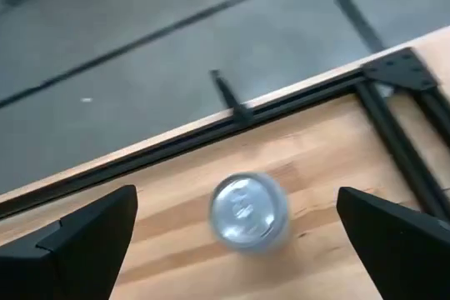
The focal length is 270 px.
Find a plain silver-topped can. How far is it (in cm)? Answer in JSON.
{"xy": [249, 215], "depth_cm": 20.0}
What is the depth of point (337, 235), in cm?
29.0
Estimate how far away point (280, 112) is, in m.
0.349
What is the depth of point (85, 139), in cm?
160.7
